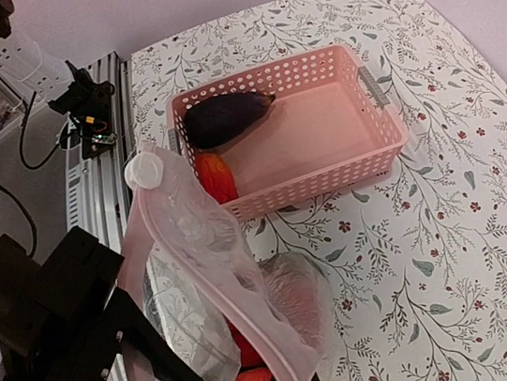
How wide does the food at (216, 120) measure? Roughly is fine.
7 cm.

Quick check: how far is the food at (216, 120) from the pink basket at (324, 139)? Roughly is fine.
16 cm.

